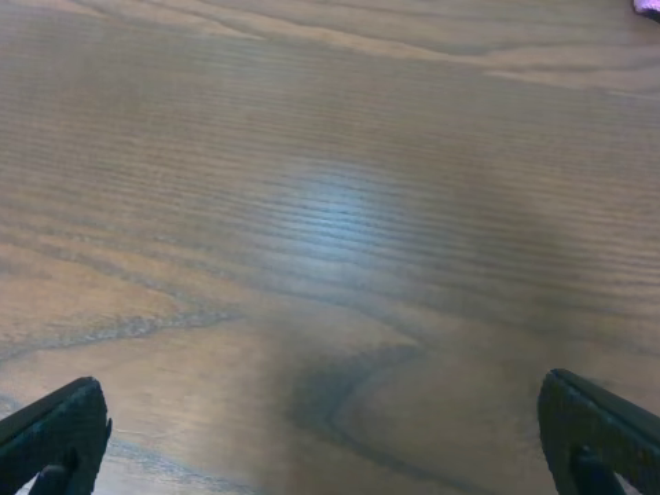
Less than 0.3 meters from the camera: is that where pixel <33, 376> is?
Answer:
Yes.
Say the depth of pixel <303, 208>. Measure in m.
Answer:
Approx. 0.218 meters.
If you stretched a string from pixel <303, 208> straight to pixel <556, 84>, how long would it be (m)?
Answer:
Approx. 0.178 meters.
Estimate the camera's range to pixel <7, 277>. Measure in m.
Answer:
Approx. 0.190 meters.
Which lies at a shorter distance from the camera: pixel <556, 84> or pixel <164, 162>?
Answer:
Pixel <164, 162>.
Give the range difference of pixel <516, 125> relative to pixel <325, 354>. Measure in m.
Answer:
Approx. 0.069 meters.
